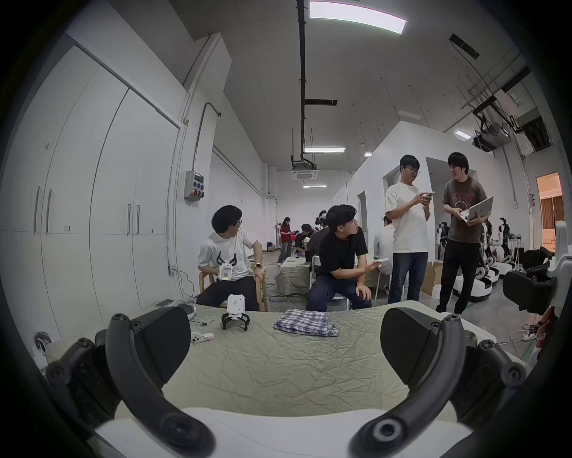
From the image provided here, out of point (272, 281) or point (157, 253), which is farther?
point (272, 281)

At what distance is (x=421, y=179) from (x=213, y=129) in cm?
386.7

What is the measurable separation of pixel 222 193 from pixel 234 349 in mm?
4665

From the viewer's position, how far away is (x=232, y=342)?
682 mm

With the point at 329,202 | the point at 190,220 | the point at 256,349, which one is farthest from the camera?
the point at 329,202

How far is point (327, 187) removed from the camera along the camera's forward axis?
8.747 meters

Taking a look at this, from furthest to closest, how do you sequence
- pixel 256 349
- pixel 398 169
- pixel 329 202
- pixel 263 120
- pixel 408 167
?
pixel 329 202, pixel 263 120, pixel 398 169, pixel 408 167, pixel 256 349

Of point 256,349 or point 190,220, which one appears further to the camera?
point 190,220

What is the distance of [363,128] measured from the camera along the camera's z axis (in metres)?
6.036

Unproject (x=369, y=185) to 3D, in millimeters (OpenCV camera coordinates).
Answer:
(2410, -1258, 4399)

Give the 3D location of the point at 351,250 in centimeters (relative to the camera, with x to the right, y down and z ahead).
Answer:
(55.1, 17.7, 136.2)

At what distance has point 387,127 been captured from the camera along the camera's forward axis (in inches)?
218.47

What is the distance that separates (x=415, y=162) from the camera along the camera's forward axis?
1239mm

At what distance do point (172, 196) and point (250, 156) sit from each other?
21.031 feet

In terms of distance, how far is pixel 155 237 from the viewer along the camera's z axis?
1.440 m

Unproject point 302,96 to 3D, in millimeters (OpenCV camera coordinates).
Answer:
(344, -2729, 2772)

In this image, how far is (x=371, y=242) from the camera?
14.302ft

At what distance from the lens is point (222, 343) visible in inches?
25.87

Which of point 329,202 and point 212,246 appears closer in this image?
point 212,246

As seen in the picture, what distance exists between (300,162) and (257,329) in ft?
20.572

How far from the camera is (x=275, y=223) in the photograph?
9.077 metres

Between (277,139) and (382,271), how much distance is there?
7.232m

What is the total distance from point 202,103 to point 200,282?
2.760 meters
